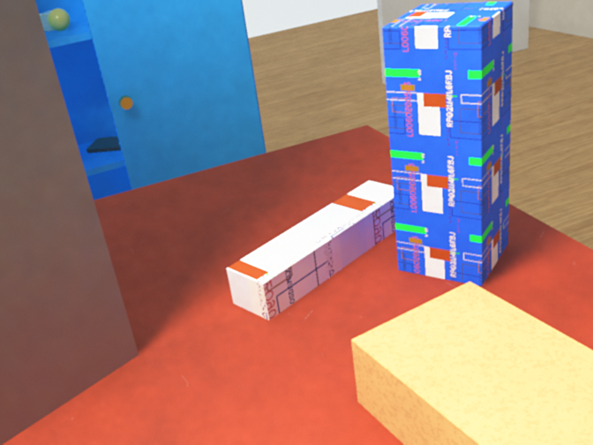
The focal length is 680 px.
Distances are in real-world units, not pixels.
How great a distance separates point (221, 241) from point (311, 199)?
0.114 m

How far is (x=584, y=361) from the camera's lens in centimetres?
37.8

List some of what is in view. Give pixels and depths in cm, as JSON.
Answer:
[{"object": "box", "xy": [450, 136], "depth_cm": 49.6}]

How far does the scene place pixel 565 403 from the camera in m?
0.353

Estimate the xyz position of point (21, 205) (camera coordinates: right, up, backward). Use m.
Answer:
(-0.173, 0.011, -0.418)

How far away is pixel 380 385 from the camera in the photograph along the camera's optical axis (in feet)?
1.334

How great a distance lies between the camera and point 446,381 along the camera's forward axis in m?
0.377

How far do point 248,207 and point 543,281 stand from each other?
315 millimetres

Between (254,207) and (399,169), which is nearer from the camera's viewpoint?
(399,169)

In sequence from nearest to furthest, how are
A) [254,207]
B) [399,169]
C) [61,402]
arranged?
[61,402] < [399,169] < [254,207]

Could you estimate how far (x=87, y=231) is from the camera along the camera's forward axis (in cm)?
45.8

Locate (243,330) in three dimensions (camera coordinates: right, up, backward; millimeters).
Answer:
(-41, -85, -529)

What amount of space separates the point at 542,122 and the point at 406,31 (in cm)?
243.3

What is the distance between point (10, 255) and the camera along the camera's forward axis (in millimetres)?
420

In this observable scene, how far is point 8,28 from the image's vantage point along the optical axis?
0.387 meters

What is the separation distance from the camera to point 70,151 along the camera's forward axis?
434mm

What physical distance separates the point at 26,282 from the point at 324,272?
0.801 feet
